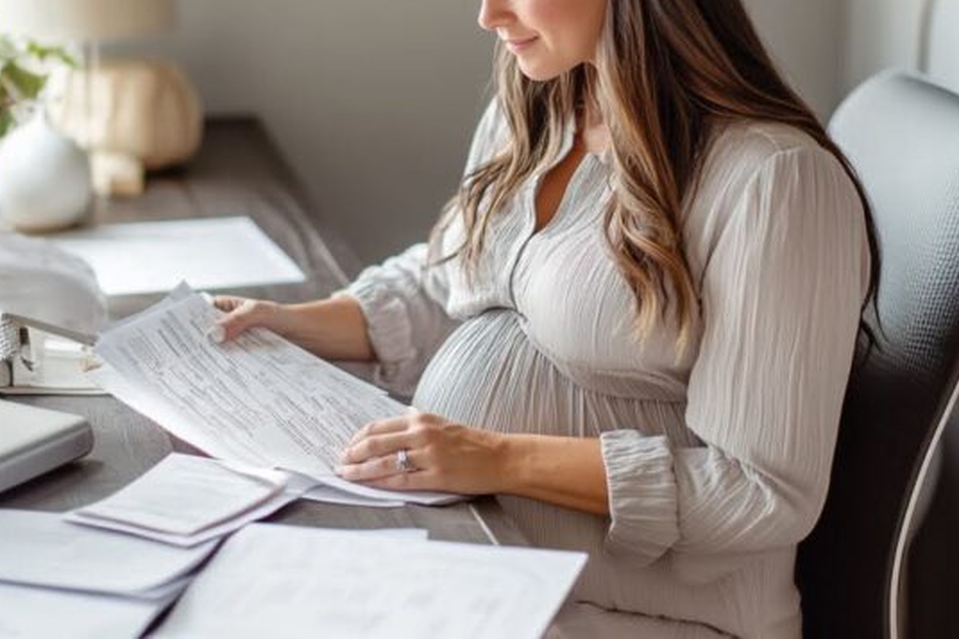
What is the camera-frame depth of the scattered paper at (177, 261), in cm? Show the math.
Edges: (50, 239), (306, 282)
Actual size parallel to the image plane ≈ 30.6 cm
Size in the image = √((306 - 50)² + (282 - 239)²) = 260 px
Focal length ≈ 1830 px
Depth = focal length × actual size / size in the image = 1830 × 30.6 / 260 = 215.4 cm
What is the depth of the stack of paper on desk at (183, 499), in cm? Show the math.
Edges: (67, 517), (301, 492)
Actual size parallel to the image plane ≈ 16.5 cm
Size in the image = √((301 - 67)² + (517 - 492)²) = 235 px
Depth = focal length × actual size / size in the image = 1830 × 16.5 / 235 = 128.5 cm
